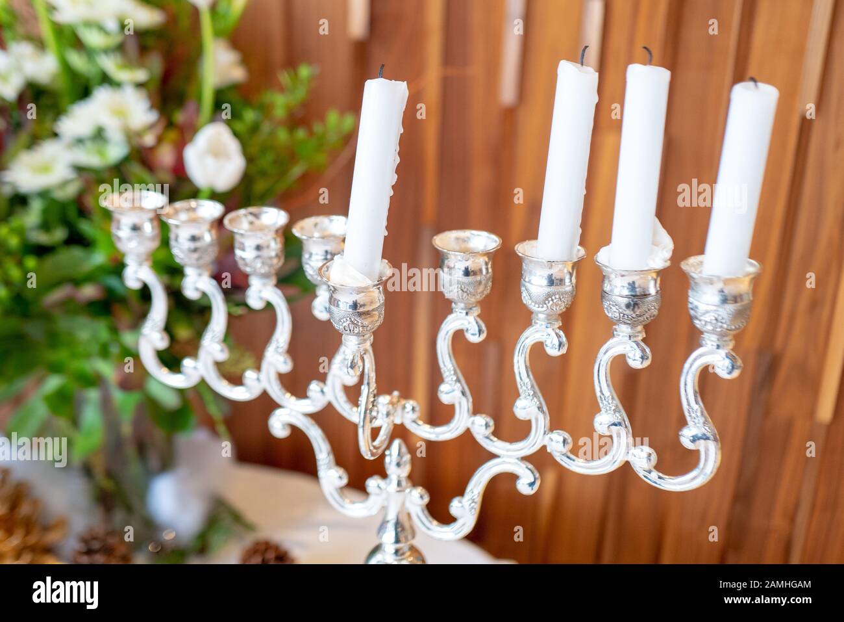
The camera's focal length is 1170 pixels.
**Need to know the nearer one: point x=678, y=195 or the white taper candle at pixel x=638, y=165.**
The white taper candle at pixel x=638, y=165.

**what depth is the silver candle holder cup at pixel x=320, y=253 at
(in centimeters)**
52.8 cm.

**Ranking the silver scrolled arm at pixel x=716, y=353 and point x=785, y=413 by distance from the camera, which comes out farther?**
Point x=785, y=413.

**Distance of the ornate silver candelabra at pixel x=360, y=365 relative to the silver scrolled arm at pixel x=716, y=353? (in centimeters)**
14.4 cm.

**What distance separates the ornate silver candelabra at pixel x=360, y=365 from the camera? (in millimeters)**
488 mm.

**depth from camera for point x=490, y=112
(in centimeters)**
69.8 cm.

